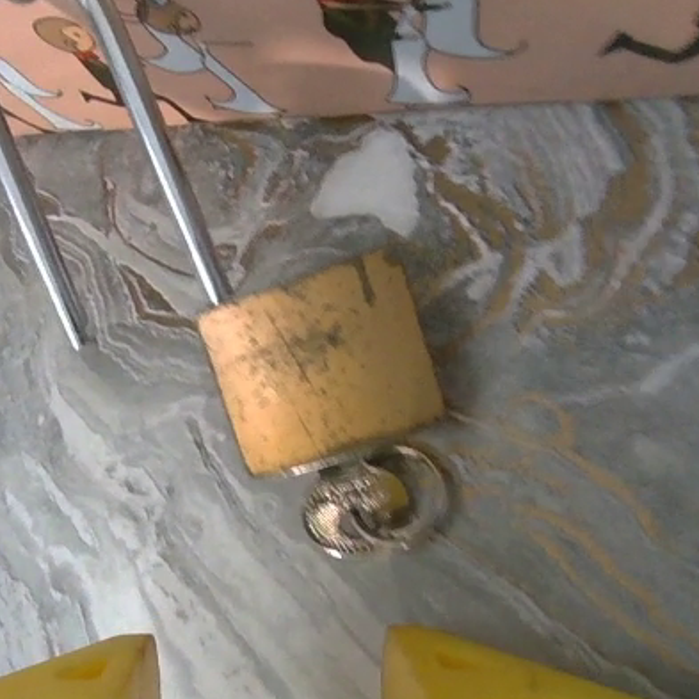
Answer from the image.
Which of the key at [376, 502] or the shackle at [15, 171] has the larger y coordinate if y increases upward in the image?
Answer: The shackle
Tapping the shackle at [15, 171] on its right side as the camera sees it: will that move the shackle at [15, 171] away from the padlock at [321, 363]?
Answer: Yes
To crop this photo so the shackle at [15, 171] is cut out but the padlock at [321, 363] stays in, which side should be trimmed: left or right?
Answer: Left
